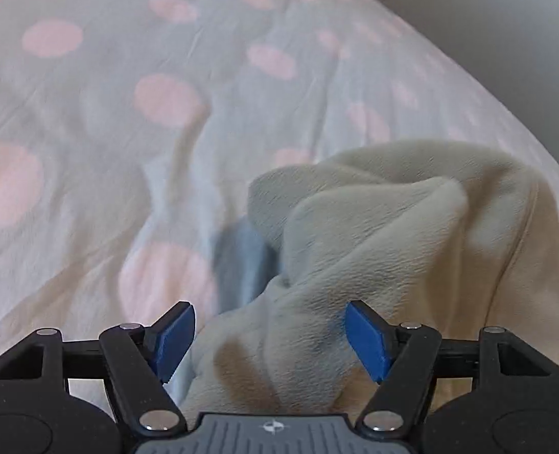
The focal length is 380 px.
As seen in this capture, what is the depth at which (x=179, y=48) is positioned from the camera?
1.230 feet

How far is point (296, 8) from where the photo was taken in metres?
0.583

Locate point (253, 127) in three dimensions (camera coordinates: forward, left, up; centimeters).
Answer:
(36.5, 2.6, 9.7)

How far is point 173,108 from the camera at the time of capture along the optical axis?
1.070 ft

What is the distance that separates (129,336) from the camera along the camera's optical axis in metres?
0.094

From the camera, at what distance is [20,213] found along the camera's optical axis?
0.211 metres

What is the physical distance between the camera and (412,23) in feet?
5.149

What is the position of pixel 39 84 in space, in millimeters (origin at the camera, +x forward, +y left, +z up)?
(264, 207, 122)

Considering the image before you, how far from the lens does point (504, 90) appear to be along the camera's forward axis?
1663 millimetres

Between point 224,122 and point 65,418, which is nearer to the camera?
point 65,418

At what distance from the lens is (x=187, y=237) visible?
27.0 cm

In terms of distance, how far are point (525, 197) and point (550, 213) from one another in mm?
61

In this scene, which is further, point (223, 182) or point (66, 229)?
point (223, 182)

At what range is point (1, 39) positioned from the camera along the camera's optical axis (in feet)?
0.864

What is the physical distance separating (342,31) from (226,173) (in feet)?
1.509

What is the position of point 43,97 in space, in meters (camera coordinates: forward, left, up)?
(0.261, 0.197, 0.107)

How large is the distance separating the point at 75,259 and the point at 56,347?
0.514 ft

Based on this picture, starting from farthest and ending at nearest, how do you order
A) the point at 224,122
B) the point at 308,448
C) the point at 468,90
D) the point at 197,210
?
1. the point at 468,90
2. the point at 224,122
3. the point at 197,210
4. the point at 308,448

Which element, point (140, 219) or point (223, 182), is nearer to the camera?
point (140, 219)

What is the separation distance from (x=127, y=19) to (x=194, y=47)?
0.087 m

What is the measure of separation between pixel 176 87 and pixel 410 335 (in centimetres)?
32.4

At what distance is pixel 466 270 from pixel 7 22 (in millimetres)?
508

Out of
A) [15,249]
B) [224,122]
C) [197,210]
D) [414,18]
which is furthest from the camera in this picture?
[414,18]
